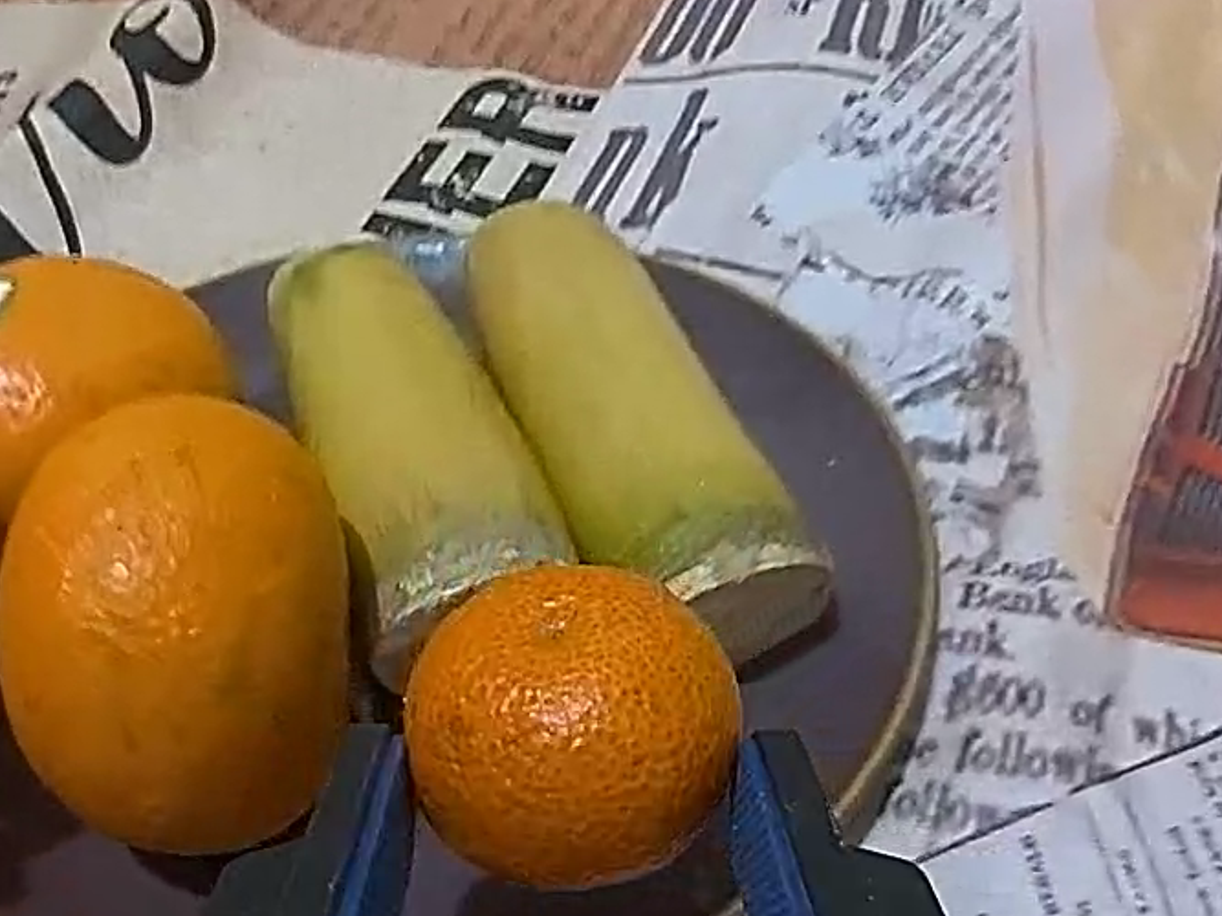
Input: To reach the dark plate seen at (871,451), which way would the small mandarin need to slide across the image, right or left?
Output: right
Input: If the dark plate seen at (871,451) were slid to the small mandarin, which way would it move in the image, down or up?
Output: down
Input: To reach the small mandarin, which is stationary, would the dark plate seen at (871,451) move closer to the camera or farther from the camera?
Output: closer
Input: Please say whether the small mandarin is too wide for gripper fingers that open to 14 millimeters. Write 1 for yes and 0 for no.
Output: 1
